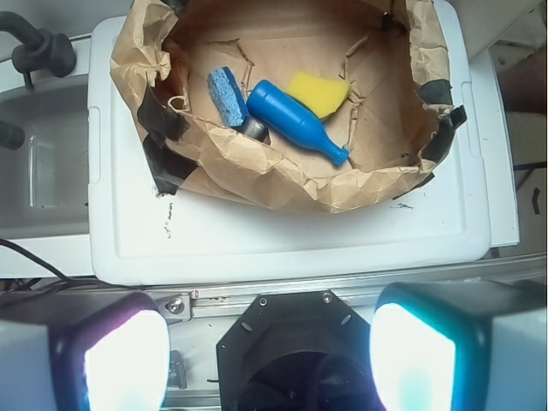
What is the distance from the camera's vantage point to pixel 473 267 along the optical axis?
0.274 m

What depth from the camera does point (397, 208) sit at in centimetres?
27.2

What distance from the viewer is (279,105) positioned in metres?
0.239

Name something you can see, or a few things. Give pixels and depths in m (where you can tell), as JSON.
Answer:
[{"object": "green sponge", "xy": [318, 91]}, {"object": "blue bottle", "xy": [295, 120], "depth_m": 0.239}]

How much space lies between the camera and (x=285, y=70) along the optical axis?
10.36 inches

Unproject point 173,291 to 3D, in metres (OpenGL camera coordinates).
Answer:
(-0.084, -0.079, -0.272)

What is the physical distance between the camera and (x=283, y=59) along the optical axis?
26.4cm

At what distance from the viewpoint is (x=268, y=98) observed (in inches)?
9.42

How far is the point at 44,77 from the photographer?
0.295 m

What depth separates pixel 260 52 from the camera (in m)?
0.264

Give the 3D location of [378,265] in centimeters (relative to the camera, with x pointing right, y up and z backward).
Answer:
(11.3, -5.3, -26.8)
